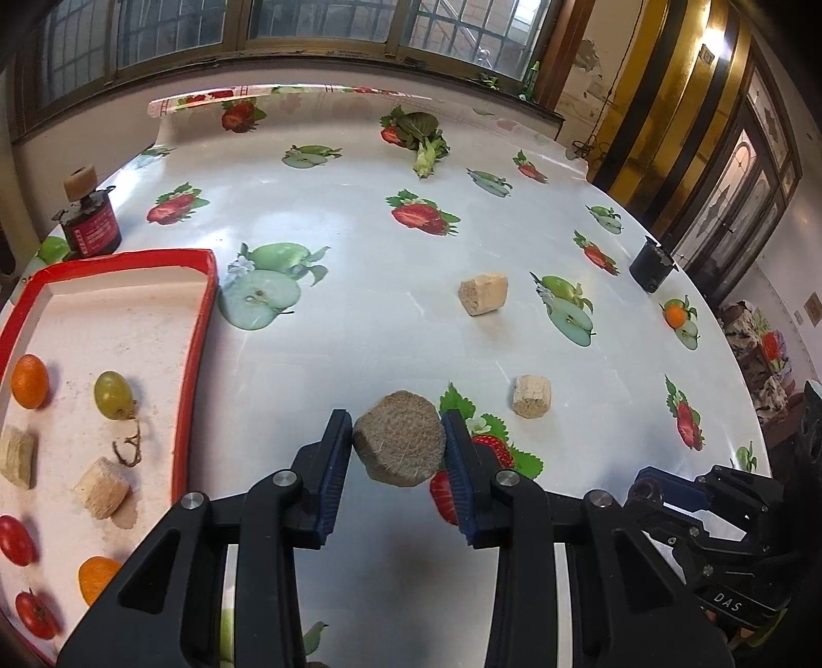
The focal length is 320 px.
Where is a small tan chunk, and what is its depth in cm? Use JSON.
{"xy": [483, 293], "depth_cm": 21.8}
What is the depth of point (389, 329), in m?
0.211
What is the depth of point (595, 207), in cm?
50.2
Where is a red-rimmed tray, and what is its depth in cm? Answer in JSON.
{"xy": [132, 314], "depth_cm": 16.9}
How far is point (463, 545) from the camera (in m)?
0.135
